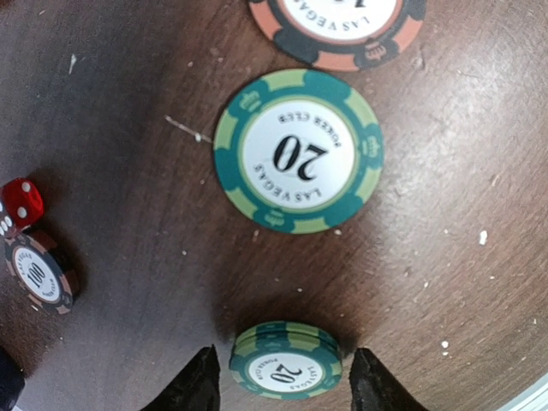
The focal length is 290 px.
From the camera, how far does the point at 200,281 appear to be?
3.41 inches

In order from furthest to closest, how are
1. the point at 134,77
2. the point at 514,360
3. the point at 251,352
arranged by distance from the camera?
1. the point at 514,360
2. the point at 251,352
3. the point at 134,77

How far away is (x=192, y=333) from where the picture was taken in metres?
0.10

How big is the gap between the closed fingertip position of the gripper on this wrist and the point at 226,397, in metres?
0.05

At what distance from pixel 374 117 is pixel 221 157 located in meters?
0.04

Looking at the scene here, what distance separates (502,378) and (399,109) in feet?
0.53

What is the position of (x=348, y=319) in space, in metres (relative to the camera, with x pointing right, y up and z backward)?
(0.023, -0.035, -0.091)

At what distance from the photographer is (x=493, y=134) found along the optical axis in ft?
0.20

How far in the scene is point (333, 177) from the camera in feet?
0.22

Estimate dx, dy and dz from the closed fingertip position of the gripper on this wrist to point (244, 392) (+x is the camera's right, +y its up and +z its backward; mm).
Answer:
(-18, -30, -22)

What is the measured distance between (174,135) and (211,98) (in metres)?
0.01

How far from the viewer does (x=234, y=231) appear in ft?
0.26

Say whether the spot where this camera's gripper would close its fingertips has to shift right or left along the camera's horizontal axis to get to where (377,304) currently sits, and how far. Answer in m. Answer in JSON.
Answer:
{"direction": "right", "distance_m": 0.030}

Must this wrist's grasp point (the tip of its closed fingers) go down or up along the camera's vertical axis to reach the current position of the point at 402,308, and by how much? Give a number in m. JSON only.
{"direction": "up", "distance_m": 0.021}

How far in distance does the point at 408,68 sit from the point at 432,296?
0.07 metres

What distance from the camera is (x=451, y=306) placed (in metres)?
0.09

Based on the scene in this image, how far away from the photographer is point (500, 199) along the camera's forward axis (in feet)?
0.23

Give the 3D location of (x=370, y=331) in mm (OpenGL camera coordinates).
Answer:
(32, -42, -93)

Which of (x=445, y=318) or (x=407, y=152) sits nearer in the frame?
(x=407, y=152)

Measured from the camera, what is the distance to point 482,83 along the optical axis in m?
0.06

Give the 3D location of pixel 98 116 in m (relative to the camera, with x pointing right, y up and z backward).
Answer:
(-0.050, 0.027, -0.065)

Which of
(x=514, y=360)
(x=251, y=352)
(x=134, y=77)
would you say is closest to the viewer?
(x=134, y=77)

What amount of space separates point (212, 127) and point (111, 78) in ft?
0.10

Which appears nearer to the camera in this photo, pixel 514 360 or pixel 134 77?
pixel 134 77

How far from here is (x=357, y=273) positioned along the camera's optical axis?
3.24 inches

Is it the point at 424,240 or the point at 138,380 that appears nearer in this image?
the point at 424,240
